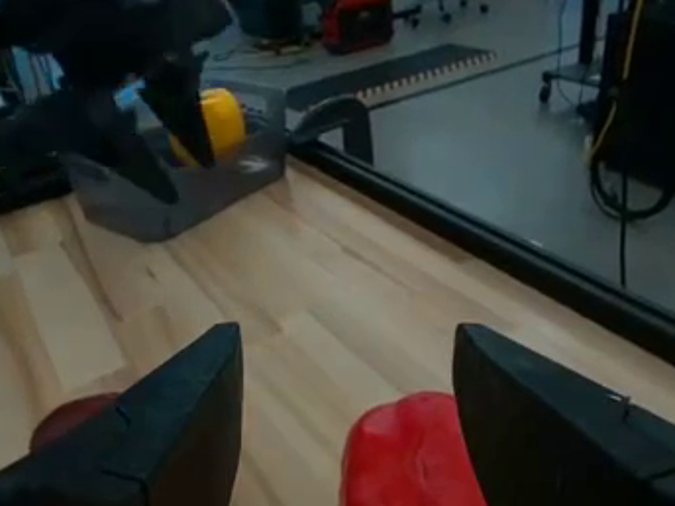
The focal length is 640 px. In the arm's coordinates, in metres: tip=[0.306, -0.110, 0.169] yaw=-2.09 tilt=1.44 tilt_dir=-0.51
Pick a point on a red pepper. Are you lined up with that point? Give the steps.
Red pepper: pixel (422, 493)
Where the gripper would land if lowered straight down: below the picture
Error right in the picture ≈ 0.020 m
Error up in the picture ≈ 0.068 m
Picture right, in the arm's axes = (cos(yaw), sin(yaw)) = (cos(-2.09), sin(-2.09)) = (-0.496, -0.868)
Picture up, in the arm's axes = (-sin(yaw), cos(yaw)) = (0.868, -0.496)
Move = error right * picture right + error up * picture up = 0.020 * (-0.496, -0.868) + 0.068 * (0.868, -0.496) = (0.049, -0.051) m
New position = tip + move = (0.306, -0.110) + (0.049, -0.051) = (0.355, -0.161) m
Distance to move = sqrt(0.049^2 + (-0.051)^2) = 0.071 m
Lined up (within 0.02 m)? 0.071 >= 0.02, so no
